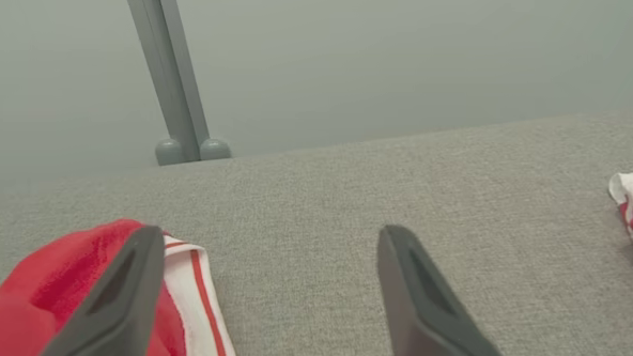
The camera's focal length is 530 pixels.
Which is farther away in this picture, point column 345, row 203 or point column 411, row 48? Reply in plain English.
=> Looks like point column 411, row 48.
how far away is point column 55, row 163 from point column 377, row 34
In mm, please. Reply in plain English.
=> Roughly 479 millimetres.
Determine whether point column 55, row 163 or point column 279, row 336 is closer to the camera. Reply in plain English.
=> Point column 279, row 336.
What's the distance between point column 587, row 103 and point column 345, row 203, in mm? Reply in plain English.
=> Around 504 millimetres.
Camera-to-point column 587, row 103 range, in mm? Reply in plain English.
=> About 689 millimetres from the camera.
